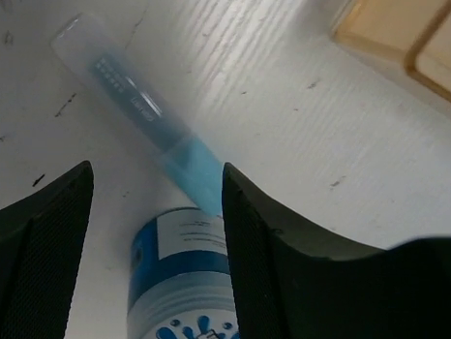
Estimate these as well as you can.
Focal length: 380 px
The blue-white roll is at a depth of 15.4 centimetres.
The light blue pen is at a depth of 17.8 centimetres.
For the fingers to line up with the blue-white roll, the hand should shift 1.1 centimetres right.
The off-center distance of the light blue pen from the gripper centerline is 3.4 centimetres left.
